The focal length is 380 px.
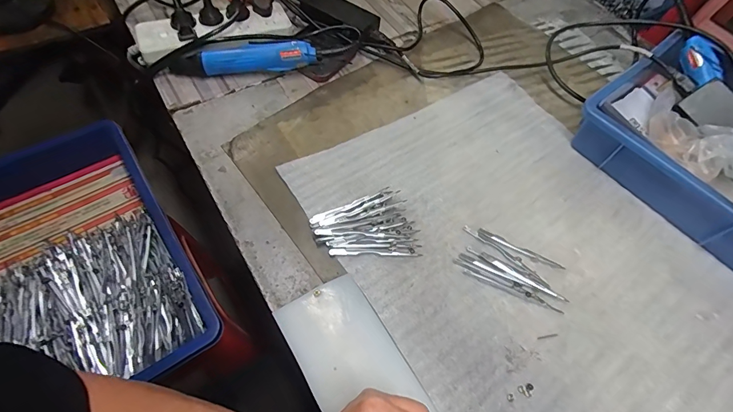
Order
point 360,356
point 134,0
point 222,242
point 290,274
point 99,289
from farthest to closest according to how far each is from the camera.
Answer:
point 222,242
point 134,0
point 99,289
point 290,274
point 360,356

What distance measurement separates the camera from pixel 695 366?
409 millimetres

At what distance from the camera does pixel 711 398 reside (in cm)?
39.4

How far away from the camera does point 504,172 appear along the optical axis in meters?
0.523

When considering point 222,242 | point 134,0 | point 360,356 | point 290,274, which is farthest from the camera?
point 222,242

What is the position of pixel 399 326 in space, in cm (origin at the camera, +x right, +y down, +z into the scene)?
(3.6, 12.8, 40.6)

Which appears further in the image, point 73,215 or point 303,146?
point 73,215

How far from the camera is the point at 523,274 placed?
444 mm

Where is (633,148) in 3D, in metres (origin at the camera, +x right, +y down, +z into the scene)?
(0.330, -0.071, 0.471)

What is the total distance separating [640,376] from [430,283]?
23.5 cm

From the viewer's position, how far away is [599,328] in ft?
1.388

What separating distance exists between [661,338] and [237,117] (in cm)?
58.0

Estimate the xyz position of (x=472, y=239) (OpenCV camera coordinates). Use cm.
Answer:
(12.9, 4.1, 46.5)

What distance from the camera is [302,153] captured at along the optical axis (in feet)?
1.657

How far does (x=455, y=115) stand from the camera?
56.7 cm

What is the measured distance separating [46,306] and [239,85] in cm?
38.2

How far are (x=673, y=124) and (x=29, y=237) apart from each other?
92.1 cm

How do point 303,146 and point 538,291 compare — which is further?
point 303,146

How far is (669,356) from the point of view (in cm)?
41.4

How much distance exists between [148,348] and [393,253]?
1.066 ft

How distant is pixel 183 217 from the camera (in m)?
1.241

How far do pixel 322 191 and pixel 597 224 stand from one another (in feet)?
1.168

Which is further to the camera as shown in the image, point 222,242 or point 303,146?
point 222,242
